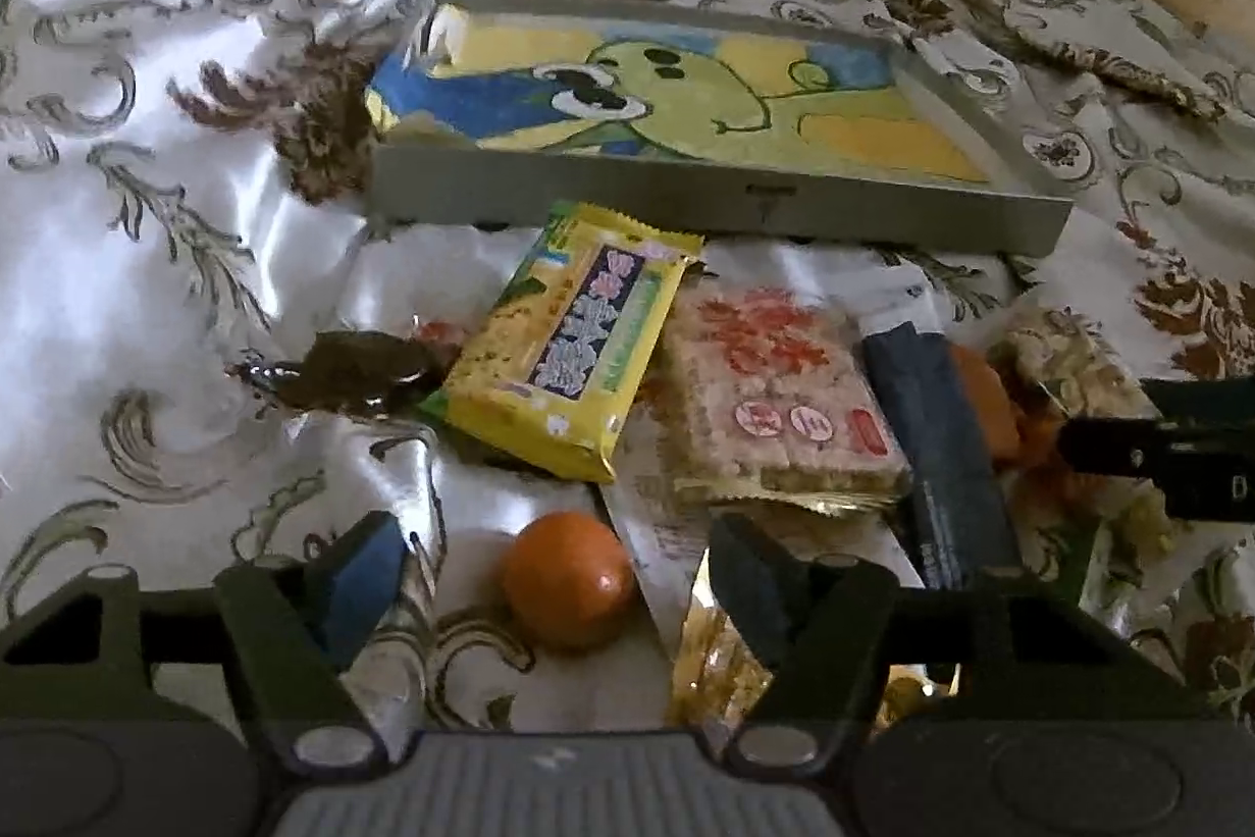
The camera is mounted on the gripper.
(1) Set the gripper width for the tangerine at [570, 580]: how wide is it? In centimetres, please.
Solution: 3.3 centimetres
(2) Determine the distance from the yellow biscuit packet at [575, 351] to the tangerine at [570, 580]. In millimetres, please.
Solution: 80 millimetres
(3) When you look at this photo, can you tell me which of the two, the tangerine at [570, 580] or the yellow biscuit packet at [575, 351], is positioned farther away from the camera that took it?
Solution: The yellow biscuit packet
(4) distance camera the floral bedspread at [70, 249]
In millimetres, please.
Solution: 215 millimetres
